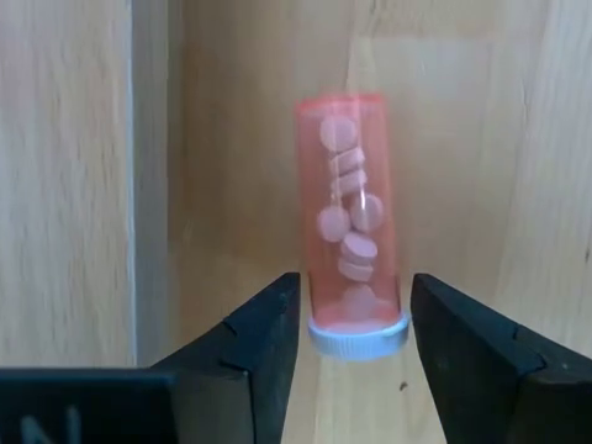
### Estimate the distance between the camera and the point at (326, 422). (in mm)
Around 130 mm

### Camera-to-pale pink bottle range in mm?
Around 107 mm

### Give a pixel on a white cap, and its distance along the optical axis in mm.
(358, 336), 97 mm

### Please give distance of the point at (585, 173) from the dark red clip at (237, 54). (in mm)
Not visible

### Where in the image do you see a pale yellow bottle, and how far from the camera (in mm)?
Not in this picture

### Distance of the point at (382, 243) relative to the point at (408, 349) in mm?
Around 36 mm

